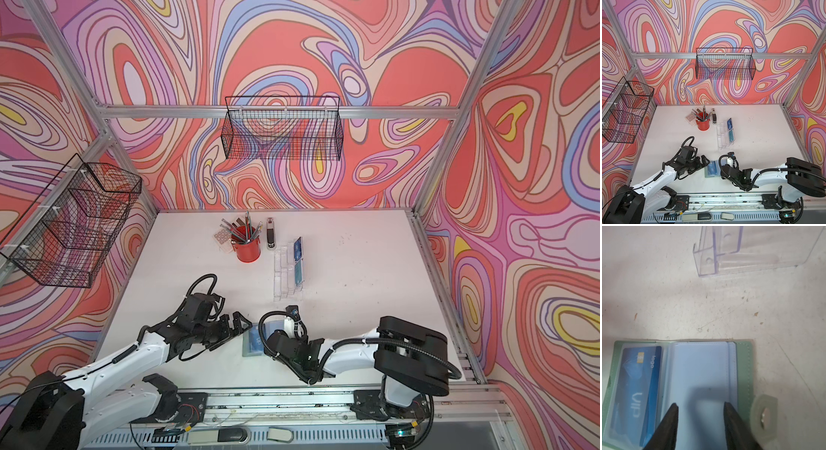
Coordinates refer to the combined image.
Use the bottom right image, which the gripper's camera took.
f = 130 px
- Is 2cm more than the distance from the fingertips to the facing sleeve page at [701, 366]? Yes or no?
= No
